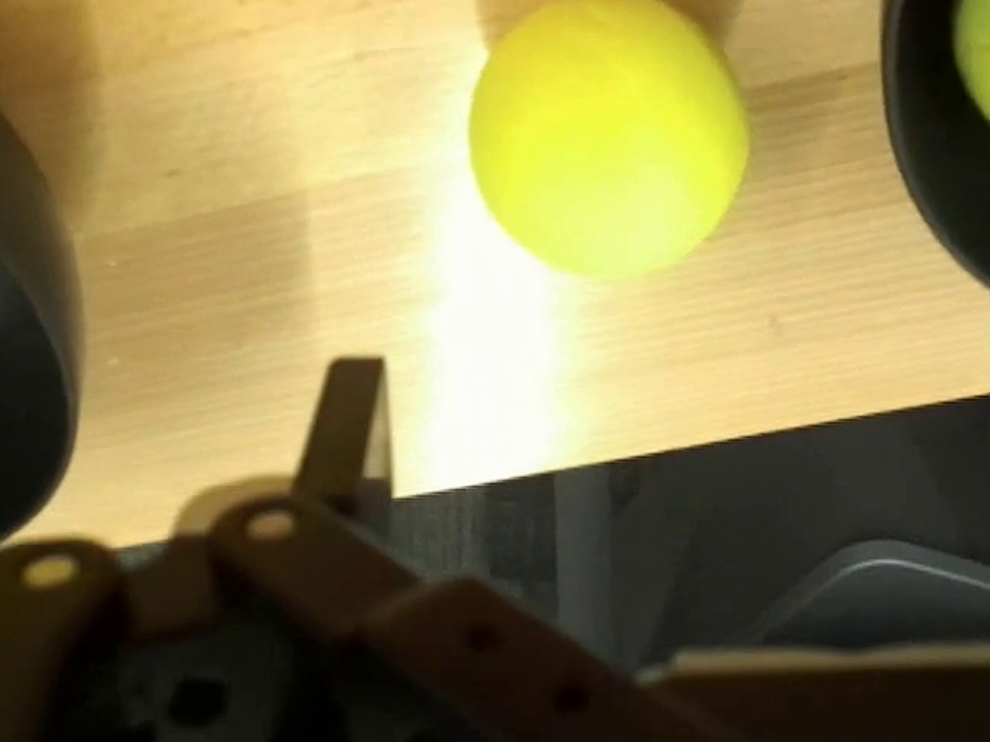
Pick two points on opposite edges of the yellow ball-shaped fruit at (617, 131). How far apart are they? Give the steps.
True size ≈ 5.7 cm
Opposite edges: (473, 180), (739, 91)
Apparent size = √((739 − 473)² + (180 − 91)²) = 280 px
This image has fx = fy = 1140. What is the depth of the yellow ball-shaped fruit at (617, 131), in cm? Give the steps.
Distance = focal length × true size ÷ apparent size = 1140 × 5.7 ÷ 280 = 23.2 cm
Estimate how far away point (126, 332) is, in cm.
32.4
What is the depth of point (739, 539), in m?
1.040
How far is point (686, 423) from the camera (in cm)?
33.3
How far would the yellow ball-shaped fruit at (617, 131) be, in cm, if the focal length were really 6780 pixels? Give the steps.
Distance = focal length × true size ÷ apparent size = 6780 × 5.7 ÷ 280 = 138.0 cm
